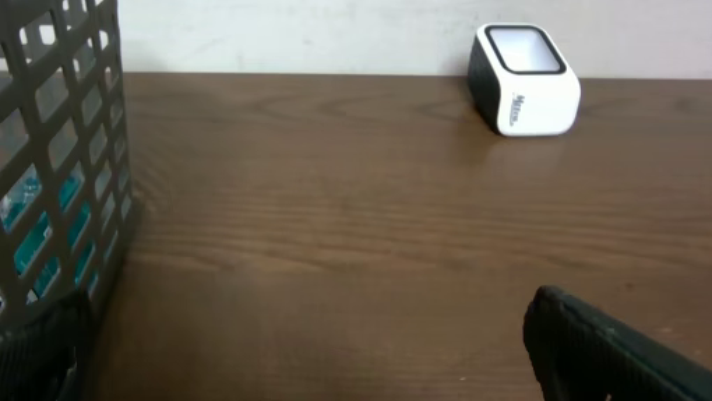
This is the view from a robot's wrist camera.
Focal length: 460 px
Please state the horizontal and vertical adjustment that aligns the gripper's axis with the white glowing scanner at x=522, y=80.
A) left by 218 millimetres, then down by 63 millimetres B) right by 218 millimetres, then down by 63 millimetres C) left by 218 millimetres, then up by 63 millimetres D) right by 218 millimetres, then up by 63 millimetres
B) right by 218 millimetres, then down by 63 millimetres
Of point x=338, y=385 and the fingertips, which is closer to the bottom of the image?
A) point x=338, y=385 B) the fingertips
A) point x=338, y=385
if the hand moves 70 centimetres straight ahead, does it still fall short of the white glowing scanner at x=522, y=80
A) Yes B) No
B) No
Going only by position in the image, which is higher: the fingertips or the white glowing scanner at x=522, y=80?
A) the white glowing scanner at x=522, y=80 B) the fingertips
A) the white glowing scanner at x=522, y=80
